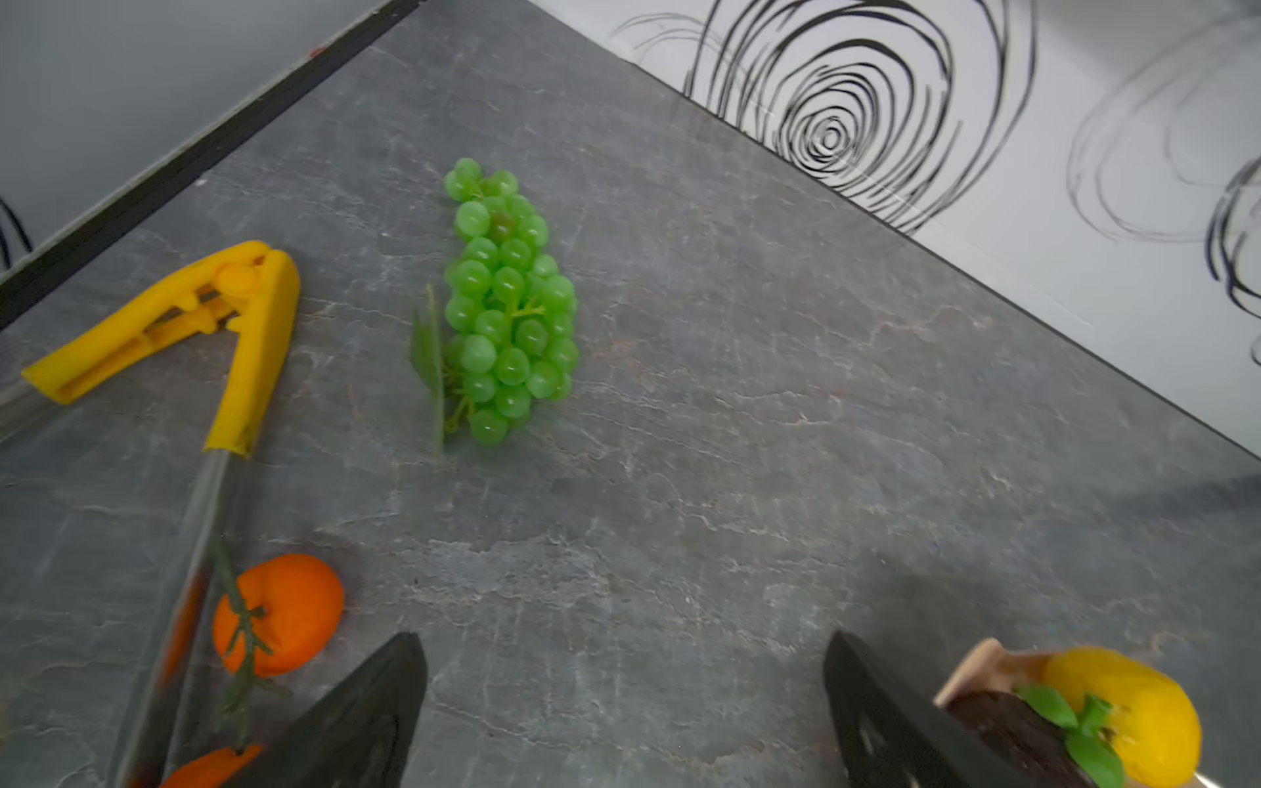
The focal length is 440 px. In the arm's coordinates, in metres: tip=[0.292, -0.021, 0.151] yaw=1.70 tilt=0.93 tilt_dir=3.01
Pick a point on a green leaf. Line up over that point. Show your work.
Green leaf: pixel (1044, 699)
Spot straight below the gripper: (526, 633)
Offset right in the picture ≈ 0.225 m
Offset up in the picture ≈ -0.028 m
Picture right, in the arm's axes = (cos(yaw), sin(yaw)) = (cos(1.70), sin(1.70)) = (-0.129, 0.992)
Picture up, in the arm's axes = (-sin(yaw), cos(yaw)) = (-0.992, -0.129)
Move = offset right × picture right + offset up × picture up = 0.225 × (-0.129, 0.992) + (-0.028) × (-0.992, -0.129) = (-0.001, 0.227) m
Goal = tip + move = (0.292, -0.021) + (-0.001, 0.227) = (0.291, 0.206) m
Length of the move = √((-0.001)² + 0.227²) = 0.227 m
Lined up to begin with (within 0.02 m)? 0.227 ≥ 0.02, so no
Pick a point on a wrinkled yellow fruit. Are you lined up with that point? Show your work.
Wrinkled yellow fruit: pixel (1145, 750)
Spot straight below the gripper: (526, 633)
Offset right in the picture ≈ 0.270 m
Offset up in the picture ≈ -0.048 m
Picture right, in the arm's axes = (cos(yaw), sin(yaw)) = (cos(1.70), sin(1.70)) = (-0.129, 0.992)
Picture up, in the arm's axes = (-sin(yaw), cos(yaw)) = (-0.992, -0.129)
Move = offset right × picture right + offset up × picture up = 0.270 × (-0.129, 0.992) + (-0.048) × (-0.992, -0.129) = (0.013, 0.274) m
Goal = tip + move = (0.292, -0.021) + (0.013, 0.274) = (0.305, 0.253) m
Length of the move = √(0.013² + 0.274²) = 0.274 m
Lined up (within 0.02 m)? 0.274 ≥ 0.02, so no
